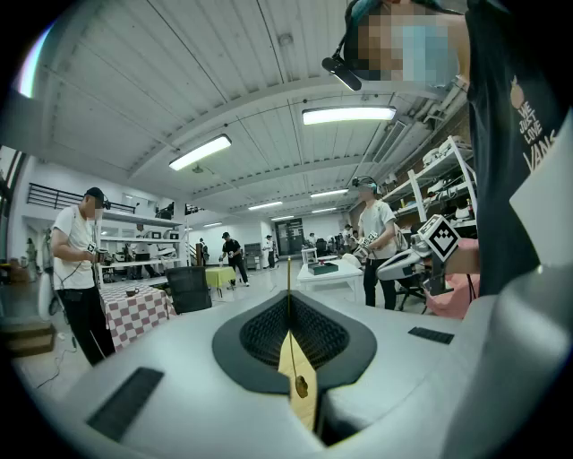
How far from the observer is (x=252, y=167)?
119.31 inches

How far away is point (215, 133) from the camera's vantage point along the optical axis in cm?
179.1

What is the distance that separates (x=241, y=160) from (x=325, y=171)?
93.20 inches

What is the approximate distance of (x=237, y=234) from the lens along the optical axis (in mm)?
5139

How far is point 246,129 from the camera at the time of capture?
1890 millimetres

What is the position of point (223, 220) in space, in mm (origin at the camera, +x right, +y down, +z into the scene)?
(-2582, -300, 5223)

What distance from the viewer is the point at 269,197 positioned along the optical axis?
517.7cm

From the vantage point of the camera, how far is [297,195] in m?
5.145

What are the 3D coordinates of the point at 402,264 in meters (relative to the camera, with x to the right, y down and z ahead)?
(0.257, 0.081, 0.242)

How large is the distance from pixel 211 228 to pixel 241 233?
1386 mm

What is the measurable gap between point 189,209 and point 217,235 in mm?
1747

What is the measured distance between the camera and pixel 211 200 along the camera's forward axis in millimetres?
4502

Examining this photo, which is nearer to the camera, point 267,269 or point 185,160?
point 185,160

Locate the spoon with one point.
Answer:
(289, 285)

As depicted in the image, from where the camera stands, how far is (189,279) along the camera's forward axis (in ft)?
4.591

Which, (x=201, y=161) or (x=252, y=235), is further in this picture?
(x=252, y=235)

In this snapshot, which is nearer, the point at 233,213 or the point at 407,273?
the point at 407,273

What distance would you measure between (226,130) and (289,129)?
1062 millimetres
